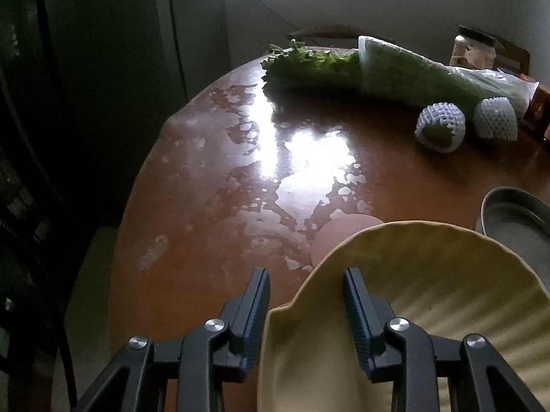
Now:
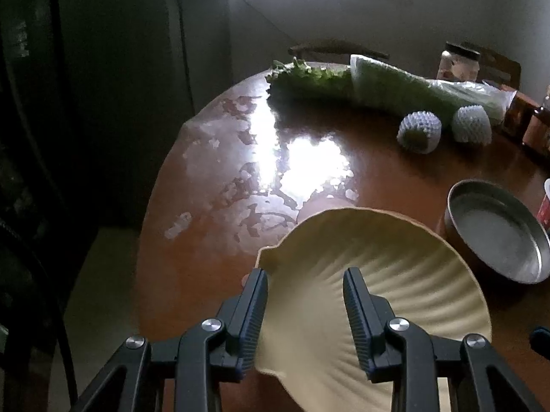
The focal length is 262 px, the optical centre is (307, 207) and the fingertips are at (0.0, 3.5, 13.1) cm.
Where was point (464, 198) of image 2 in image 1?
[496, 208]
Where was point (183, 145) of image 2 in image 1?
[164, 146]
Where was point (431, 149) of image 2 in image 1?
[455, 147]
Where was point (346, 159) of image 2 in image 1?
[356, 160]
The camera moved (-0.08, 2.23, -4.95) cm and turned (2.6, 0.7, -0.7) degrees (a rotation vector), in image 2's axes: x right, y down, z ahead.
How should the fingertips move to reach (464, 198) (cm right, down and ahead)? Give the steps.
In image 1: (496, 208)
Lens distortion: too large to triangulate
Estimated depth ~ 24.6 cm
Right of the camera ~ 16.9 cm
Down from the camera ~ -1.0 cm
From the fingertips = (right, down, depth) - fingertips = (16.9, -1.0, 24.6) - (0.0, 3.5, 13.1) = (16.9, -4.5, 11.5) cm
Between the fingers? no
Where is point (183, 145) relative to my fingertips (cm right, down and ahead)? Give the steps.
In image 1: (164, 146)
Lens distortion: too large to triangulate
Estimated depth ~ 30.4 cm
Right of the camera ~ -15.9 cm
Down from the camera ~ -8.0 cm
From the fingertips = (right, down, depth) - fingertips = (-15.9, -8.0, 30.4) - (0.0, 3.5, 13.1) = (-15.9, -11.5, 17.3) cm
Between the fingers? no
